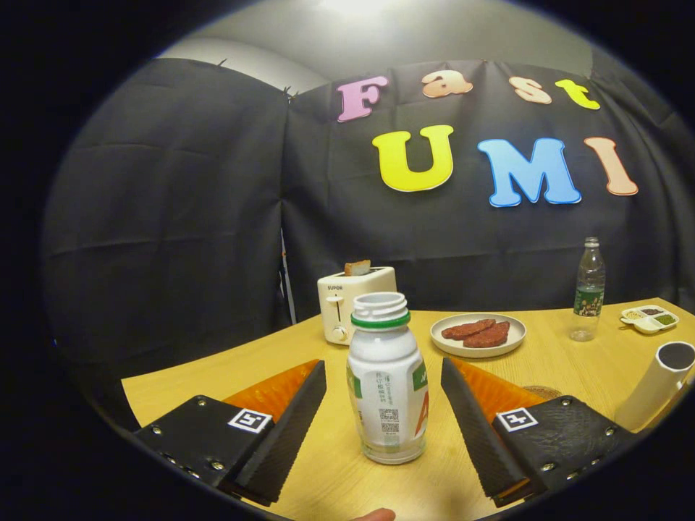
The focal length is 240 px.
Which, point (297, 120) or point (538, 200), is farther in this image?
point (297, 120)

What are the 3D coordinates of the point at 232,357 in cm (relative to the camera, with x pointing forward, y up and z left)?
(43.4, -23.3, 26.1)

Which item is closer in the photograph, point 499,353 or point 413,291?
point 499,353

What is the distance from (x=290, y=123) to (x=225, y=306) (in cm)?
99.1

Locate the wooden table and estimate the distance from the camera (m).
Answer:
(208, 383), 0.304 m

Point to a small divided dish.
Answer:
[649,318]

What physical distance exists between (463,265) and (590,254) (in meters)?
0.45

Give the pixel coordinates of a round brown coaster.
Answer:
(542, 391)

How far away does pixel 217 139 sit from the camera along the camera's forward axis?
715 mm

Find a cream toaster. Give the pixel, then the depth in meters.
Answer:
[344,307], 0.448 meters

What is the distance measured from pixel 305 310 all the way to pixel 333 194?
1.819ft

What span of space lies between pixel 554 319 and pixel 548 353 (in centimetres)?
19.1

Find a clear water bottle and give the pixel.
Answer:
(588, 293)

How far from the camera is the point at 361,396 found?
132mm

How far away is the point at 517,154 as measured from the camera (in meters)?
0.58

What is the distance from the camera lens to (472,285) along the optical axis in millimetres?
686

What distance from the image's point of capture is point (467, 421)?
0.243ft

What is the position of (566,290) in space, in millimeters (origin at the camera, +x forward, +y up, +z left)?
(520, -106, -701)

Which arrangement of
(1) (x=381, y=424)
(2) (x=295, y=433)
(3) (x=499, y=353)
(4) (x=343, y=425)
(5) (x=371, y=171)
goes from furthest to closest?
(5) (x=371, y=171) > (3) (x=499, y=353) > (4) (x=343, y=425) > (1) (x=381, y=424) > (2) (x=295, y=433)

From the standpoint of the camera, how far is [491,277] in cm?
65.4

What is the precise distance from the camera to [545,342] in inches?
11.87

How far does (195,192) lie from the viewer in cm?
68.2

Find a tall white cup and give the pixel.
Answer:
(658, 387)
